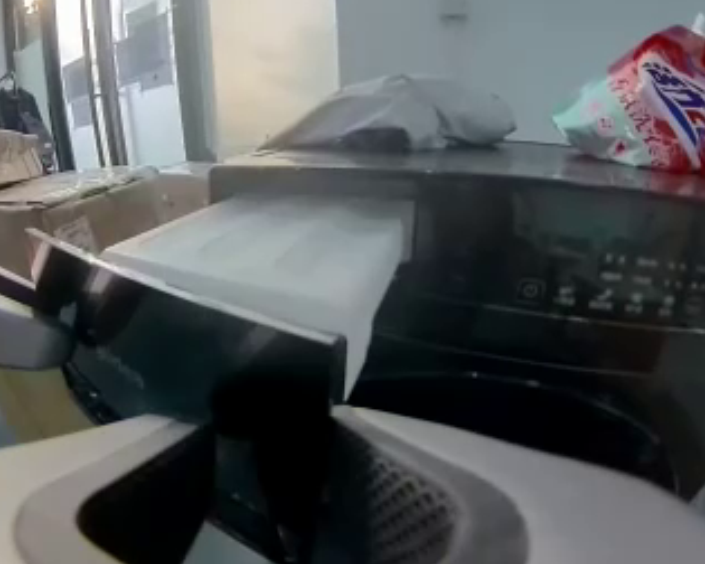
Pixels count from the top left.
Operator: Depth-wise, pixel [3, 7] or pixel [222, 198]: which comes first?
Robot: pixel [222, 198]
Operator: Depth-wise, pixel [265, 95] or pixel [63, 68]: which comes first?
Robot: pixel [265, 95]
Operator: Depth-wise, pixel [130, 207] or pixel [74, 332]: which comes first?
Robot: pixel [74, 332]
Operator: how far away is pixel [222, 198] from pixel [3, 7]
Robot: approx. 4.140 m
